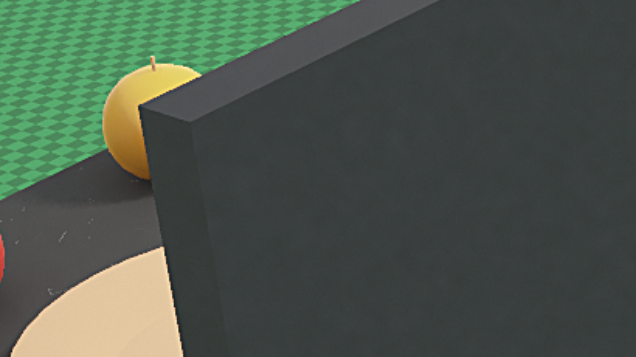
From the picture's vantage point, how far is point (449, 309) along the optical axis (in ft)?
2.004

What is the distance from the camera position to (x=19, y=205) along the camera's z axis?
144.4cm

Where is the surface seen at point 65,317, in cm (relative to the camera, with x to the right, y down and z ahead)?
(-14.7, 8.1, 126.0)

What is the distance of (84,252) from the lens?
53.87 inches

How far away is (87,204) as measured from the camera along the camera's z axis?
1.433 m

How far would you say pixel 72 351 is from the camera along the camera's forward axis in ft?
4.036

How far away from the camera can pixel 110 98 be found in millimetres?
1428

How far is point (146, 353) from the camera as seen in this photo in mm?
1231

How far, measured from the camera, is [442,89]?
0.587m

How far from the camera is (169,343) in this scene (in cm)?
123.8
